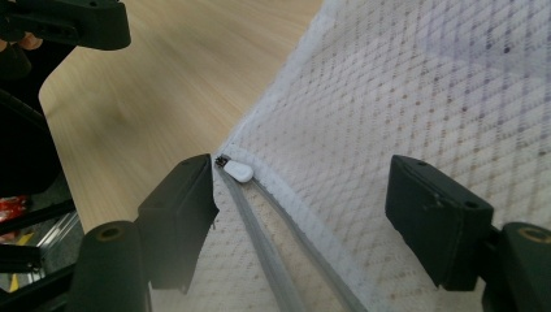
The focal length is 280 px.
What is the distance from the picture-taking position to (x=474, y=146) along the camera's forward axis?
4.63 inches

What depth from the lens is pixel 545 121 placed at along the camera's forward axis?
107 mm

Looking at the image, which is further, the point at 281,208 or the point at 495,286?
the point at 281,208

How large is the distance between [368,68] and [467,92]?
0.049 m

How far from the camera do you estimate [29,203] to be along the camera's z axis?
135.9 cm

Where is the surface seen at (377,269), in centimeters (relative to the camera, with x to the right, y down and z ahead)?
(4.3, 4.8, 11.8)

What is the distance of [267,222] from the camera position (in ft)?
0.513

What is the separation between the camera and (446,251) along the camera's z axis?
70 millimetres

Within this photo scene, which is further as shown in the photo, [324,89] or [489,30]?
[324,89]

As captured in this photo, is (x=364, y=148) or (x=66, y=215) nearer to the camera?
(x=364, y=148)

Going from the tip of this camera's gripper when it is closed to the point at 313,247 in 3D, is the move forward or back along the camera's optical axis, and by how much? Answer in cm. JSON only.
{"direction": "forward", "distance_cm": 2.5}

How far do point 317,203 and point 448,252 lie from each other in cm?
7.8

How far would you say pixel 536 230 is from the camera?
6.3 centimetres

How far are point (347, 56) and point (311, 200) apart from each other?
0.084 meters

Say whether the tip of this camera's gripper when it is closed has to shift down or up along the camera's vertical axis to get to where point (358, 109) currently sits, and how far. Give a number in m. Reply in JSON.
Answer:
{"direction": "up", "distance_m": 0.031}

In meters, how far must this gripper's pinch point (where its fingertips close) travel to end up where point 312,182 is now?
0.042

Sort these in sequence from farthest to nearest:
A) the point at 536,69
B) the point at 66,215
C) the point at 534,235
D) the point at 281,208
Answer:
1. the point at 66,215
2. the point at 281,208
3. the point at 536,69
4. the point at 534,235

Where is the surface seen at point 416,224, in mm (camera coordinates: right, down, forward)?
(41, 20, 82)

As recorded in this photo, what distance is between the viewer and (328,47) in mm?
163

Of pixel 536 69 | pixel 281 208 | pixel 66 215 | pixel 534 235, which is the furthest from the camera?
pixel 66 215

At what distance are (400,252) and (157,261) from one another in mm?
94

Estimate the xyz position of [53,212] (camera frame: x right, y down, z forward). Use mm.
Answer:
(-945, 243, 1197)

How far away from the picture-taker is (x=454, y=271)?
0.069 meters

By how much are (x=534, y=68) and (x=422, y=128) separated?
0.151 ft

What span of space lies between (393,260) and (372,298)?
17 mm

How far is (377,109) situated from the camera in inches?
5.71

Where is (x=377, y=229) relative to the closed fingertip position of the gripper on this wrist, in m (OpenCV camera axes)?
(0.036, 0.026, 0.012)
